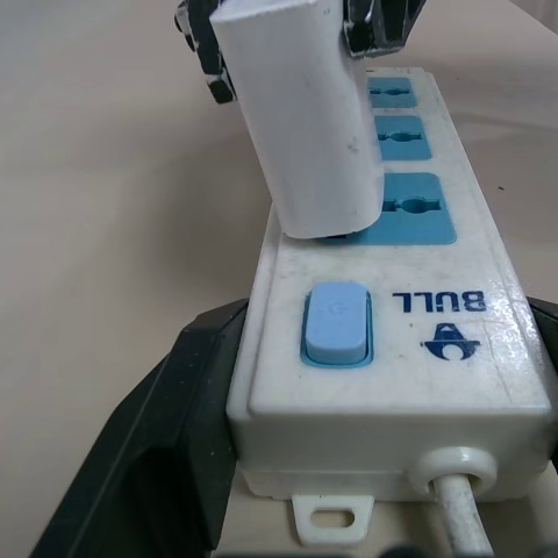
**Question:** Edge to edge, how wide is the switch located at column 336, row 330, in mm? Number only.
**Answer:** 11

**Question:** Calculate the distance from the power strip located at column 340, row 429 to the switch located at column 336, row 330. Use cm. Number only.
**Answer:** 1.7

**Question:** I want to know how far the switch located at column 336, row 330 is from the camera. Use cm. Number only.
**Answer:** 8.1

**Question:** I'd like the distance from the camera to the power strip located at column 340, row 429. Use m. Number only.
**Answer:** 0.076

